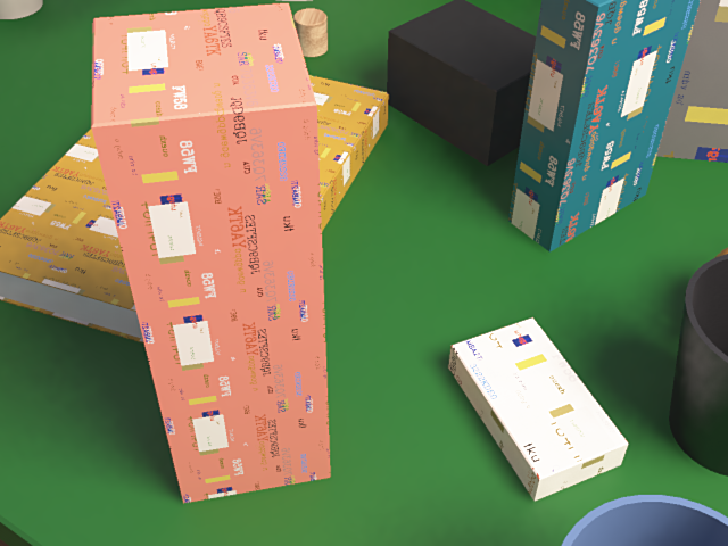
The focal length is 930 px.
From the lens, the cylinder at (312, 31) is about 71 cm away.
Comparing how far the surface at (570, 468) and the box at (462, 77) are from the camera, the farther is the box at (462, 77).
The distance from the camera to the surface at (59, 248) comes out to 53 cm.
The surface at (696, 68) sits 58 cm from the camera.
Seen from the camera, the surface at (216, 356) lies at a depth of 37 cm.
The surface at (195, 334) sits 36 cm from the camera.
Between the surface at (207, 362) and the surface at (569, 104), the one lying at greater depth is the surface at (569, 104).
